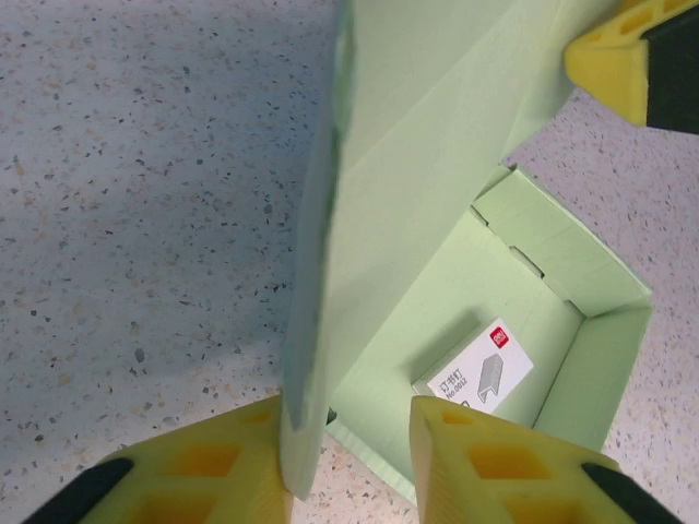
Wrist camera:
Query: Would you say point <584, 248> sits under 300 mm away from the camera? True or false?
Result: True
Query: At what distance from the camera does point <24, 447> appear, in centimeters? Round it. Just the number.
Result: 15
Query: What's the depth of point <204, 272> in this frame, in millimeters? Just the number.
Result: 187
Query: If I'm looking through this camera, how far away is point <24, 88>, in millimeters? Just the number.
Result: 185
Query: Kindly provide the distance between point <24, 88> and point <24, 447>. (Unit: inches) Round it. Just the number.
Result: 6
